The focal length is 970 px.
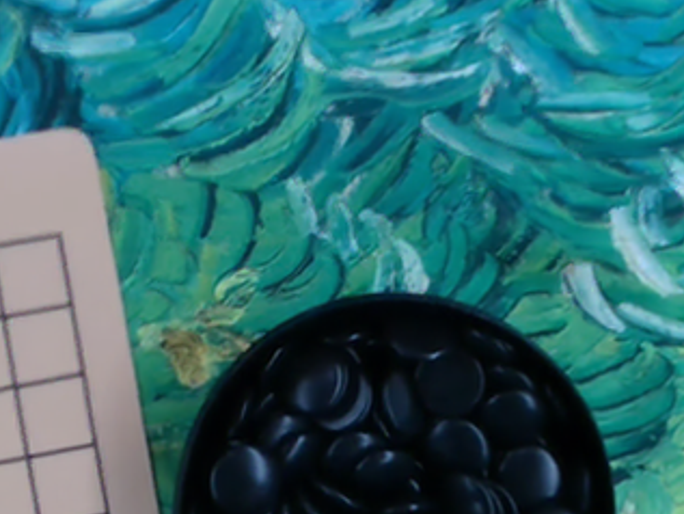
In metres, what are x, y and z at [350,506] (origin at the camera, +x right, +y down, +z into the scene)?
(0.003, 0.076, 0.294)

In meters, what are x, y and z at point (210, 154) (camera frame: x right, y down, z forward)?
(-0.045, -0.035, 0.334)

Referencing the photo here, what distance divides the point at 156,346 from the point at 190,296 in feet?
0.068

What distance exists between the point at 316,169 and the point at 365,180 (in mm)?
17

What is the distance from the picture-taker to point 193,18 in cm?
33.7

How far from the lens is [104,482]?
32.5 centimetres

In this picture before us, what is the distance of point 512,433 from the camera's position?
0.298 metres

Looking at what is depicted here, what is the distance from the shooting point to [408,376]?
0.297 m

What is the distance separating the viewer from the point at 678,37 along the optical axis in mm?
345

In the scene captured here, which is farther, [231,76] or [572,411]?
[231,76]

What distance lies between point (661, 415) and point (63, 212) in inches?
8.49

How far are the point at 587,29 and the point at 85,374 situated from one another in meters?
0.209

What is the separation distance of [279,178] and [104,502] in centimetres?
12.5

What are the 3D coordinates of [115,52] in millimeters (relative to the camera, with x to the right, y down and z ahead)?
(-77, -69, 334)

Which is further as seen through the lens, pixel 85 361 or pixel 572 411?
pixel 85 361

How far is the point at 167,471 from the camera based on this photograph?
326mm

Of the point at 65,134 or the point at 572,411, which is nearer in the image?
the point at 572,411

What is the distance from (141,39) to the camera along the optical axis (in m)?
0.335

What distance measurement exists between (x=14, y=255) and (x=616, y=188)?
0.679 feet

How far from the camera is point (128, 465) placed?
0.326 meters

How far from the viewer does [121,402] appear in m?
0.327
